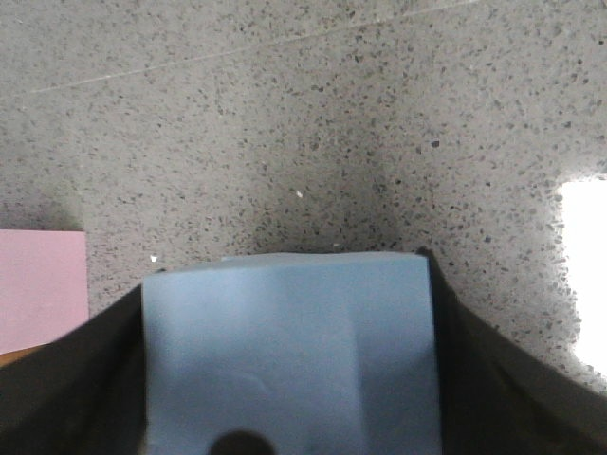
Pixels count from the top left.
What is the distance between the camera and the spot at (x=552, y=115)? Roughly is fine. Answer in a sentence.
The depth at the spot at (x=552, y=115) is 192 millimeters.
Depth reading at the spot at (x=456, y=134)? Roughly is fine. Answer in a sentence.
The distance between the lens and the spot at (x=456, y=134) is 205 millimeters.
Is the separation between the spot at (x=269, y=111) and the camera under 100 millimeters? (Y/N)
N
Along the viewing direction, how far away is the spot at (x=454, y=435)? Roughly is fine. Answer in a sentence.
In camera coordinates, the spot at (x=454, y=435) has a depth of 91 millimeters.
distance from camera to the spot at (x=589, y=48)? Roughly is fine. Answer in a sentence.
Seen from the camera, the spot at (x=589, y=48) lies at a depth of 189 millimeters.
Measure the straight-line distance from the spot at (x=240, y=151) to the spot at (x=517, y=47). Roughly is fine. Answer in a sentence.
The straight-line distance between the spot at (x=240, y=151) and the spot at (x=517, y=47) is 137 millimeters.
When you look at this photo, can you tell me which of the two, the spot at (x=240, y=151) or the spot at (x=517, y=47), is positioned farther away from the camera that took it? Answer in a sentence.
As for the spot at (x=240, y=151) and the spot at (x=517, y=47), the farther away is the spot at (x=240, y=151).
